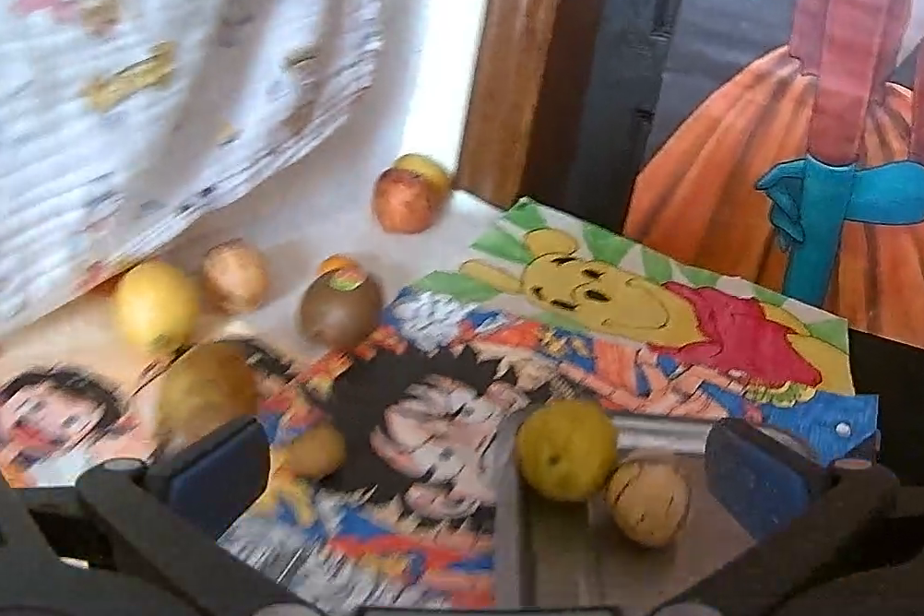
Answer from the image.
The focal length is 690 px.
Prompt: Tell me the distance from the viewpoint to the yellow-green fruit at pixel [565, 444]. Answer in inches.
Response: Around 13.0 in.

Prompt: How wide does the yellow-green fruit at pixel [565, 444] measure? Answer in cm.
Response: roughly 5.2 cm

